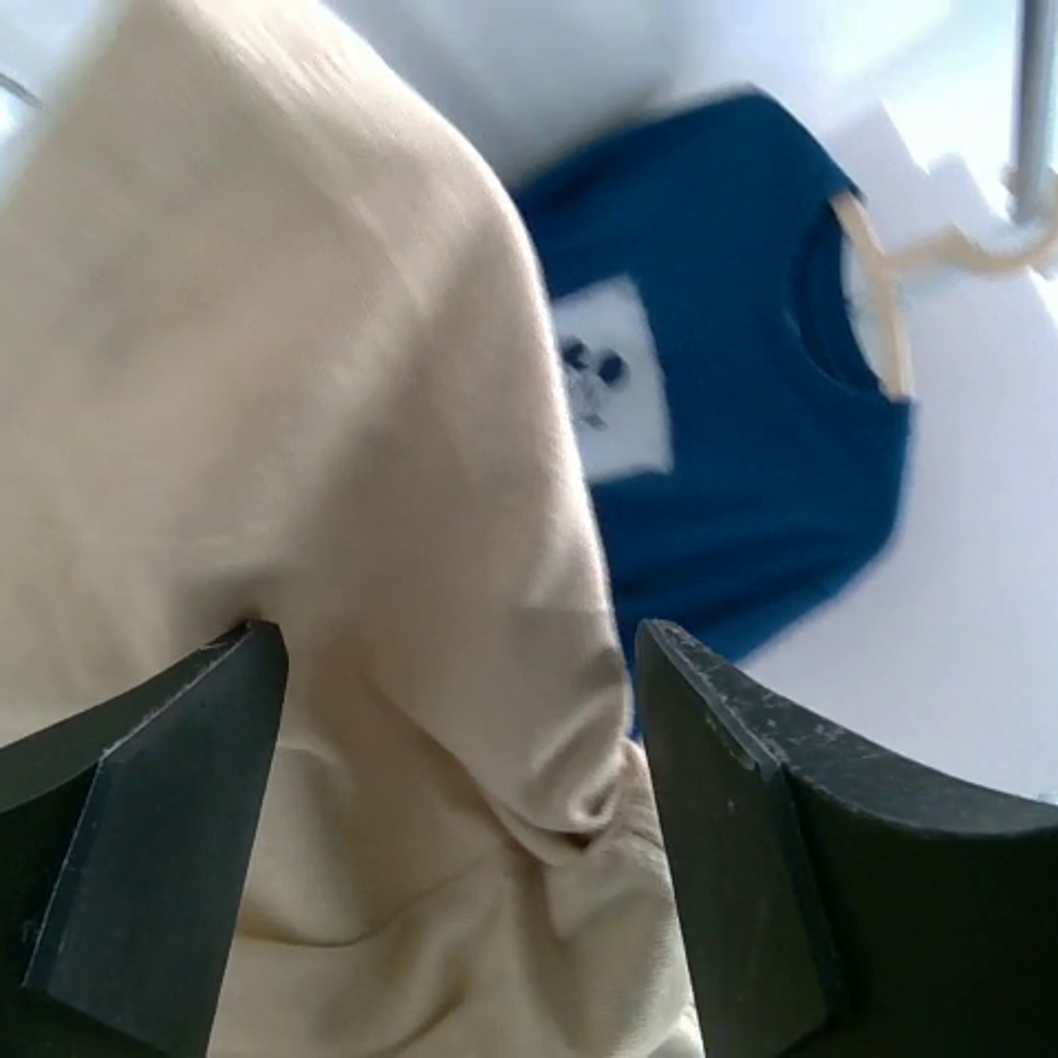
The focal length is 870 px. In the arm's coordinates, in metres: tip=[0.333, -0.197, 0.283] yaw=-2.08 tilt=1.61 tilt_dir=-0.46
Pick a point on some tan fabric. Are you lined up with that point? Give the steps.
Tan fabric: pixel (234, 373)
Where the gripper would land, going straight down: (455, 635)
Gap right in the image ≈ -0.053 m
Gap up in the image ≈ 0.017 m
Image right, in the arm's axes = (cos(yaw), sin(yaw)) = (cos(-2.08), sin(-2.08)) = (-0.487, -0.873)
Image up, in the arm's axes = (-sin(yaw), cos(yaw)) = (0.873, -0.487)
Move = gap right × image right + gap up × image up = -0.053 × (-0.487, -0.873) + 0.017 × (0.873, -0.487) = (0.041, 0.038) m
Target = tip + move = (0.333, -0.197) + (0.041, 0.038) = (0.374, -0.159) m
Length of the move = √(0.041² + 0.038²) = 0.056 m
Lined up (within 0.02 m)? 0.056 ≥ 0.02, so no
